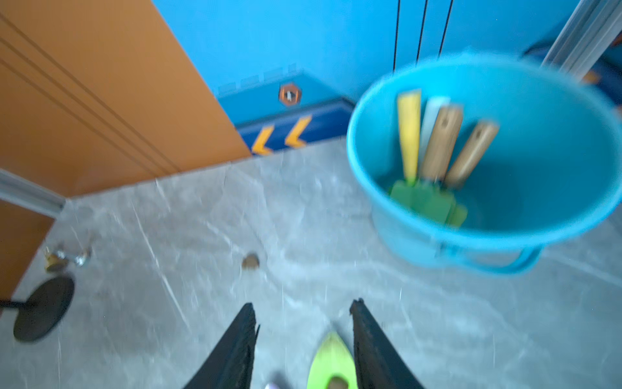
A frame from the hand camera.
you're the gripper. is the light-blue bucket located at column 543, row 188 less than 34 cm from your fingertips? yes
